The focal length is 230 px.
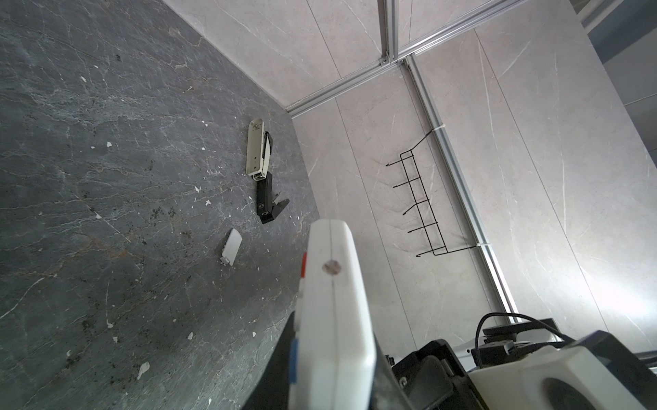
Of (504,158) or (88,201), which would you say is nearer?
(88,201)

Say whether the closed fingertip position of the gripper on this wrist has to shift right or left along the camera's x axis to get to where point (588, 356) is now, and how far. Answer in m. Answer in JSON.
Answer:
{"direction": "right", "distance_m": 0.119}

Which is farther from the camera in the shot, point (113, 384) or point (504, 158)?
point (504, 158)

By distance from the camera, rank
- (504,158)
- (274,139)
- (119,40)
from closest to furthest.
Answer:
(119,40)
(274,139)
(504,158)

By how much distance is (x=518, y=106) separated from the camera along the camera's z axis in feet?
2.355

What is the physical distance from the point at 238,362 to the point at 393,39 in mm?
835

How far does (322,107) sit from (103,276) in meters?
0.818

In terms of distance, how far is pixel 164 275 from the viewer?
0.261 m

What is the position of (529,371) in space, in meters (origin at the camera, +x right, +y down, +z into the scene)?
(0.108, 0.090, 0.124)

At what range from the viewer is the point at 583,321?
2.113ft

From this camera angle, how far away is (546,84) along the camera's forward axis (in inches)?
27.53

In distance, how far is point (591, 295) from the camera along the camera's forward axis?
64.2 centimetres

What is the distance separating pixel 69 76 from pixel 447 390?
0.419 m

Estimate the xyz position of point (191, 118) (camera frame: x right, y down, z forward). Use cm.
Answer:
(-22.6, -11.7, 38.0)

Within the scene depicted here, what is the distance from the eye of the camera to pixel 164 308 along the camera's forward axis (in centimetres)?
25.0

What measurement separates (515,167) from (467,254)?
29.0 cm

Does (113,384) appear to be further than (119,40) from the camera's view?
No

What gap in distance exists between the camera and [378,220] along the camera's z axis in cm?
82.3

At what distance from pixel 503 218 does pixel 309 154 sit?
0.684 metres

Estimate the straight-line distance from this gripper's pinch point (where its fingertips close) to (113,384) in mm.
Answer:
230

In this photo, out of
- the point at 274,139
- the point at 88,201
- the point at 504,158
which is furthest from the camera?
the point at 504,158

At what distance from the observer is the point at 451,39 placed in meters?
0.785

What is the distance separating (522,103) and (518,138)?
0.344 feet

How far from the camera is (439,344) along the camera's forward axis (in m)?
0.165

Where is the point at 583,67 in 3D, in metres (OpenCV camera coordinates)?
(0.751, -0.347, 0.675)

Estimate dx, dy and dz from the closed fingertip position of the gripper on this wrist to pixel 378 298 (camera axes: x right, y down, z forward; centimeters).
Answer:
(17.8, 29.0, 71.3)

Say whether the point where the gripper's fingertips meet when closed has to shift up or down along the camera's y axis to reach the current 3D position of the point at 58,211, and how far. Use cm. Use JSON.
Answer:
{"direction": "up", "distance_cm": 3.7}
